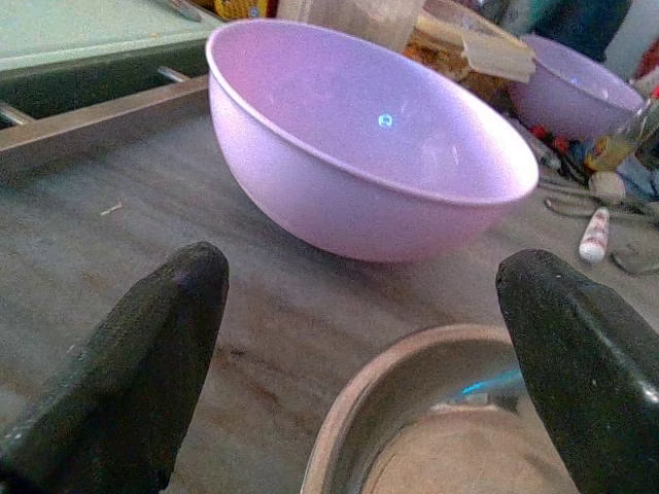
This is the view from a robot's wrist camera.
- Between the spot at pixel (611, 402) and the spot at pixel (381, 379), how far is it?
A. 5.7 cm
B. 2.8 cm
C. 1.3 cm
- A. 5.7 cm
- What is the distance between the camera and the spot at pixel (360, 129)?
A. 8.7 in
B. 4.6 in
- A. 8.7 in
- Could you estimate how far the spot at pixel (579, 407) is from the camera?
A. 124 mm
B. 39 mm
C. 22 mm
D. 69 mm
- D. 69 mm
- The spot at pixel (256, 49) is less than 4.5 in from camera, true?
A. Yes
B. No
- B. No
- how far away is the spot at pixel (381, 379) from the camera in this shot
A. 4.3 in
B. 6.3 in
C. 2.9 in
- A. 4.3 in
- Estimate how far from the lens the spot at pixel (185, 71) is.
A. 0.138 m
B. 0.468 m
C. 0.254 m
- C. 0.254 m
